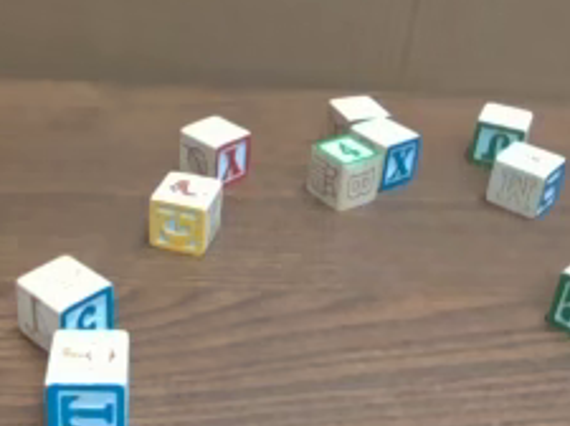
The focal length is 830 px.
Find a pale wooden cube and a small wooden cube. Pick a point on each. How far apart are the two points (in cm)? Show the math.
Pale wooden cube: at (64, 292), depth ≈ 34.6 cm
Small wooden cube: at (87, 376), depth ≈ 30.5 cm
Gap across the image ≈ 3.0 cm
Depth gap = 34.6 − 30.5 = 4.1 cm
Total distance = √(gap across the image² + depth gap²) = √(3.0² + 4.1²) = 5.1 cm
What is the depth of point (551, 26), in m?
0.599
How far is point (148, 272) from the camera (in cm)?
41.3
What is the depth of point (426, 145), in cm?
54.3
